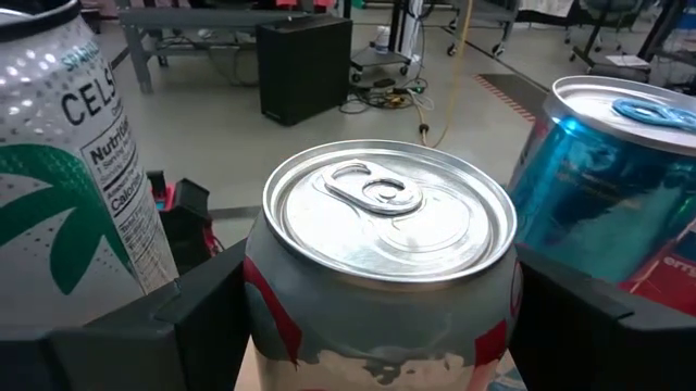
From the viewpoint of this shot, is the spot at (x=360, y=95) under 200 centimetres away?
Nope
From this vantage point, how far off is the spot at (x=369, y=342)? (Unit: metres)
About 0.063 metres from the camera.
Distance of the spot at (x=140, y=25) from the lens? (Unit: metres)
Around 2.372 metres.
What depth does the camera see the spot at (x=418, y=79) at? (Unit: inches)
116.7 inches from the camera.
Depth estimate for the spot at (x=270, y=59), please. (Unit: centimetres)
The camera is 203.2 centimetres from the spot at (x=270, y=59).
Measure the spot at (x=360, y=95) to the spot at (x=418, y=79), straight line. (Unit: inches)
My estimate is 24.6 inches.
